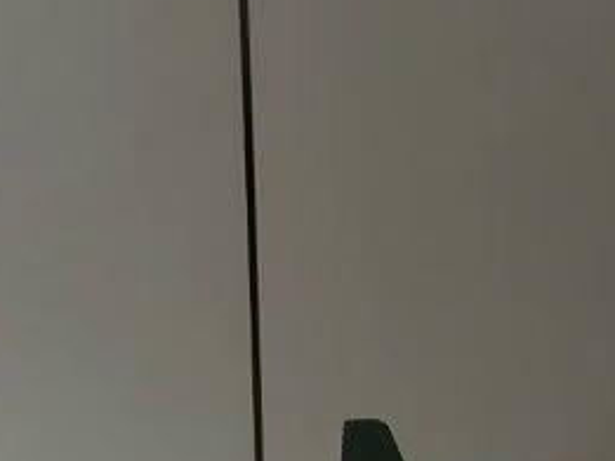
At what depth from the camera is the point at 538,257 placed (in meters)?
0.475

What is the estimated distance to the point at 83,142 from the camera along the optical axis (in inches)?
16.75

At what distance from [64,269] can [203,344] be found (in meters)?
0.081

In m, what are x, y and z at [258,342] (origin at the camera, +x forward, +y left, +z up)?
(0.482, 0.026, -0.057)

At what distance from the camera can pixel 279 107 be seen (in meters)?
0.430

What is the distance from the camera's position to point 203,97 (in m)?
0.424

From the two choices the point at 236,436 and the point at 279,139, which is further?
the point at 236,436

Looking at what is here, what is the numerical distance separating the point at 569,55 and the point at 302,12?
119mm

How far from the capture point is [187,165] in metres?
0.436

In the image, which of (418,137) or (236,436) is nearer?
(418,137)

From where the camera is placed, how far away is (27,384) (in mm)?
473

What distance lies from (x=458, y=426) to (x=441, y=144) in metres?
0.157

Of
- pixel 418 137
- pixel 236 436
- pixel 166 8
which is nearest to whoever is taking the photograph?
pixel 166 8

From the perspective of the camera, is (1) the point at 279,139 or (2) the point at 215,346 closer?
(1) the point at 279,139

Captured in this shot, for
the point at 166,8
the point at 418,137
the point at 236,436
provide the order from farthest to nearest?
the point at 236,436 > the point at 418,137 > the point at 166,8

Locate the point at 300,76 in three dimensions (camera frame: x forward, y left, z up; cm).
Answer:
(42.6, 0.4, 7.0)

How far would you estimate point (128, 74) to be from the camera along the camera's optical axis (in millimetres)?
415

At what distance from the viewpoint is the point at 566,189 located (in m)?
0.462

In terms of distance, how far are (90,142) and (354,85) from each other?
4.89 inches

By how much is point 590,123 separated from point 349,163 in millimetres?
109

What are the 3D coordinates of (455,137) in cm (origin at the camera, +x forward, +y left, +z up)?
(44.6, -6.6, 4.3)

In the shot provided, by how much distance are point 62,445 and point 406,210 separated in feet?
0.721

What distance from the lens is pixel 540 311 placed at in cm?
48.8
